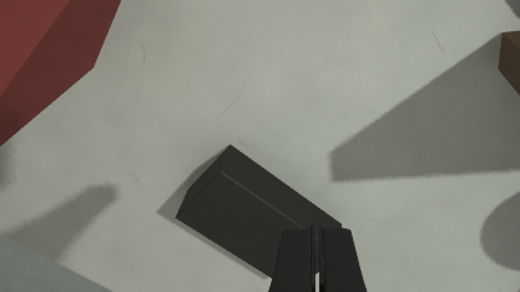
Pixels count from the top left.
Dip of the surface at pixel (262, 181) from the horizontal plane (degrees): 90
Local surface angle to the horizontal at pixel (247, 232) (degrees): 0
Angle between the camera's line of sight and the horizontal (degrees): 56
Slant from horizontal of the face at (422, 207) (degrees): 0
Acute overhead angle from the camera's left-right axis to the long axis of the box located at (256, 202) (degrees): 38
